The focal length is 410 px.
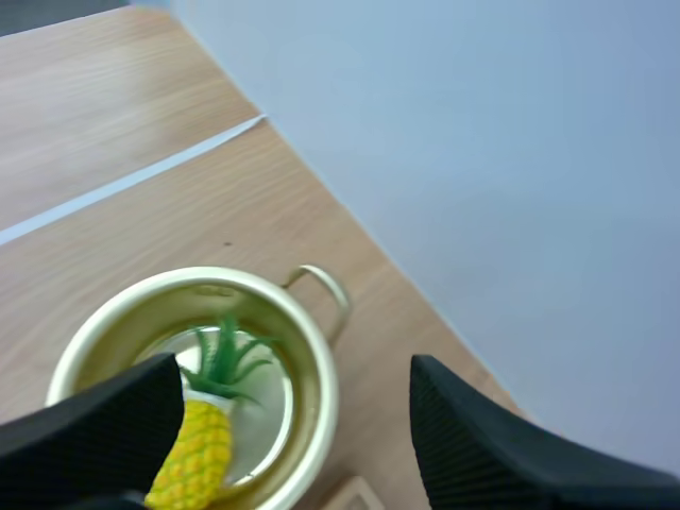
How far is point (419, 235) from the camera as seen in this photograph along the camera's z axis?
1.108 feet

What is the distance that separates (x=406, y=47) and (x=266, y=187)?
21.5cm

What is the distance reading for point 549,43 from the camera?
0.611 feet

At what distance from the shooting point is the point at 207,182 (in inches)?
15.98

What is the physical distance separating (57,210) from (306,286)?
0.23 m

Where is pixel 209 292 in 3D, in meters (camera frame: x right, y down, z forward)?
(-0.096, 0.024, 0.296)

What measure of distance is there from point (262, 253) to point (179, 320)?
10.1 centimetres

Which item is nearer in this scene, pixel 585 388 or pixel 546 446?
pixel 546 446

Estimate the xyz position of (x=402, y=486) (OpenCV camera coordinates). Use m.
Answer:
(0.046, 0.174, 0.314)

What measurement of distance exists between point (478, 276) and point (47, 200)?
0.37m

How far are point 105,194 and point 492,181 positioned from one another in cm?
33.5

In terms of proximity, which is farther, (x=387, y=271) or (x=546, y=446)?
(x=387, y=271)

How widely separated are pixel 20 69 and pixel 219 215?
0.27 metres

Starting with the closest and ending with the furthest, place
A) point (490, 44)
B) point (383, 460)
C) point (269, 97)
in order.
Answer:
point (490, 44), point (383, 460), point (269, 97)

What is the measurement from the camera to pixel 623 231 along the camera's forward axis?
0.679ft

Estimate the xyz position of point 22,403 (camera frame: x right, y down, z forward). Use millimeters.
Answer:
(-227, 102, 289)

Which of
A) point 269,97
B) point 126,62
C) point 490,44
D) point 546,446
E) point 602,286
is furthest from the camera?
point 126,62

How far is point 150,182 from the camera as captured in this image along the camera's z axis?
1.288 feet

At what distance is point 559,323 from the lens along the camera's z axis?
27.3 cm

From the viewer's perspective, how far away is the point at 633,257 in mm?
210

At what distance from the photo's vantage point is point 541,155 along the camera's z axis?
21.8cm

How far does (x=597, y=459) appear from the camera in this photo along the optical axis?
0.06m

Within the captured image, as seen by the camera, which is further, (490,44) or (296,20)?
(296,20)
